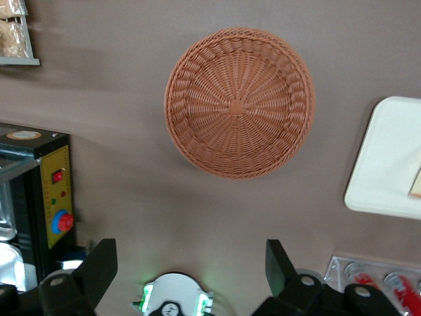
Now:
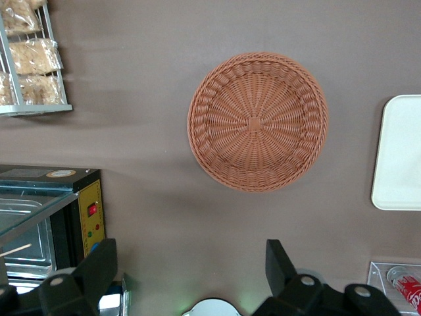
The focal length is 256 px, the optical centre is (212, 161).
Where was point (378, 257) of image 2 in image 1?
[341, 253]
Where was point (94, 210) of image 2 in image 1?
[59, 178]
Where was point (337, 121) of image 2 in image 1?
[324, 115]
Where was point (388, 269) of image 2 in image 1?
[347, 264]
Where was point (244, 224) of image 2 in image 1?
[215, 207]
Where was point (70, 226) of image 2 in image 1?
[30, 192]
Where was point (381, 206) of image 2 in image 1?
[352, 206]
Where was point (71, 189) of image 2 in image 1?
[32, 155]
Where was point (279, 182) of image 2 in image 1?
[254, 172]
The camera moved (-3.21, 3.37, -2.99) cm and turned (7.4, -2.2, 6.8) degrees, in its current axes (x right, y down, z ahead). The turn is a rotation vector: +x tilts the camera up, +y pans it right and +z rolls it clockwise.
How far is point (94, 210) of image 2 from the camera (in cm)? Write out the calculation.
In image 1: (59, 178)
Lens distortion: small
Corrected for the turn = (59, 178) rotated by (-7.4, 2.2, -6.8) degrees = (74, 228)
Shift in x = 74 - 94 = -20 px
Pixels from centre = 74 - 212 = -138 px
Depth = (focal length * move right - pixels from centre * move ahead) / shift = (256 * (-3.21) - (-138) * (-2.99)) / (-20) = (-821.76 - 412.62) / (-20) = -1234.38 / (-20) = 61.7 cm
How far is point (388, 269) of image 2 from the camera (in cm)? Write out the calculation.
In image 1: (347, 264)
Lens distortion: small
Corrected for the turn = (347, 264) rotated by (-7.4, 2.2, -6.8) degrees = (383, 288)
Shift in y = 288 - 269 = 19 px
Pixels from centre = 288 - 161 = 127 px
Depth = (focal length * move down - pixels from centre * move ahead) / shift = (256 * 3.37 - 127 * (-2.99)) / 19 = (862.72 - (-379.73)) / 19 = 1242.45 / 19 = 65.4 cm
